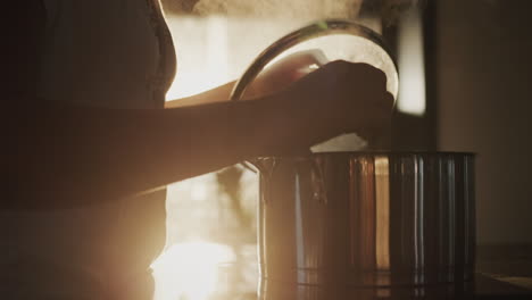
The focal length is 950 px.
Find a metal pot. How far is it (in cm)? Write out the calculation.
Position in the image: (368, 218)
Opposite edges: (259, 221), (473, 216)
Size in pixels = √((473 - 259)² + (221 - 216)²) = 214 px
Physical size ≈ 23.5 cm
Distance from the camera = focal length · physical size / size in pixels = 950 · 23.5 / 214 = 104.3 cm
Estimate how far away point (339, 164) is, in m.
1.036
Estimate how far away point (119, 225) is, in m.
1.085
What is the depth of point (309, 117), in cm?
93.3
